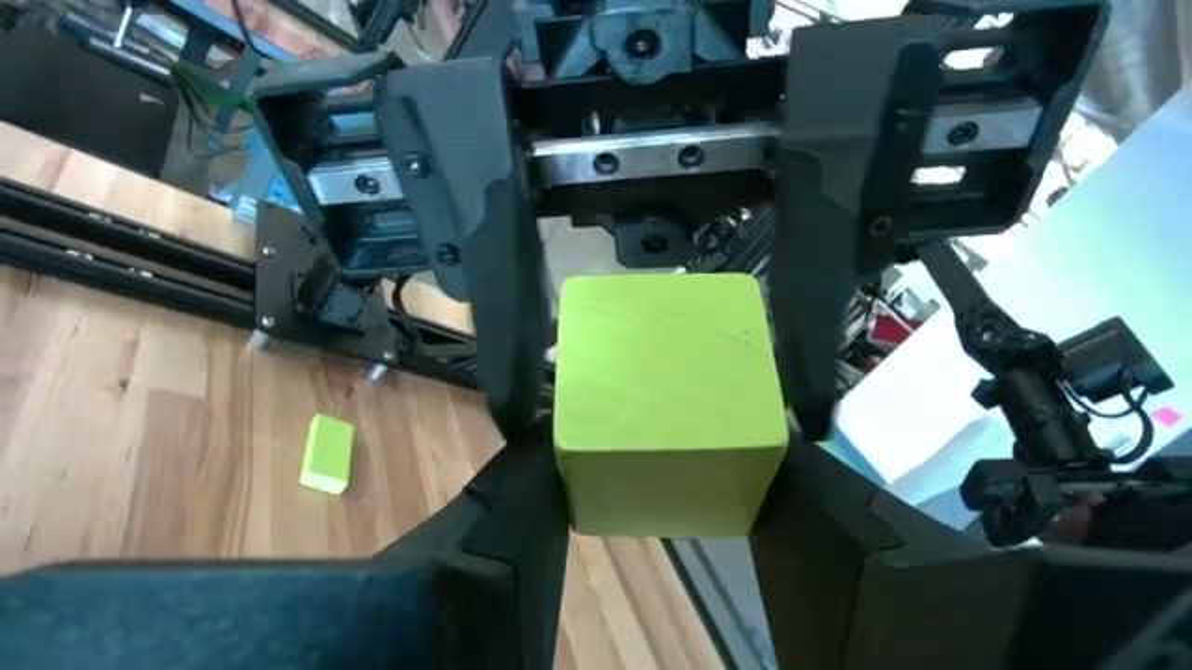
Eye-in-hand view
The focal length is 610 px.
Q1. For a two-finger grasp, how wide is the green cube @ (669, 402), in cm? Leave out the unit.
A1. 3.2

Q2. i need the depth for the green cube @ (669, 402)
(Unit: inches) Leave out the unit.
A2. 3.3

